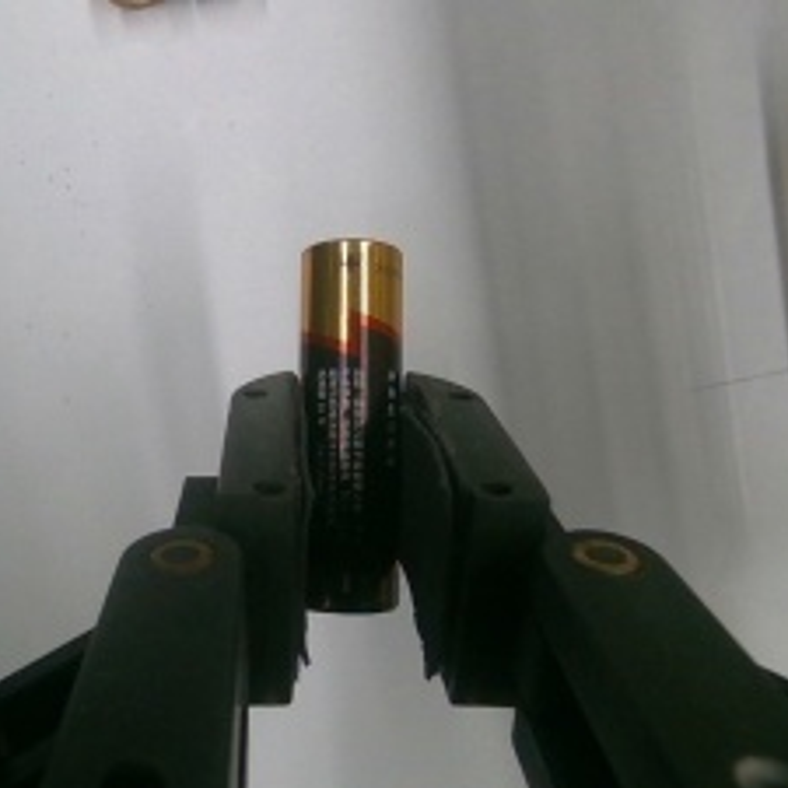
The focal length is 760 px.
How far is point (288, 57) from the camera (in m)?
0.161
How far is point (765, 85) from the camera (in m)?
0.167
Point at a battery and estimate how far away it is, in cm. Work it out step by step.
Location: (348, 267)
Endpoints: (351, 239), (351, 611)
Apparent span = 611 - 239 = 372 px
Physical span ≈ 5.1 cm
Distance = focal length × physical span / apparent span = 760 × 5.1 / 372 = 10.4 cm
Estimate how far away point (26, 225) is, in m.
0.161
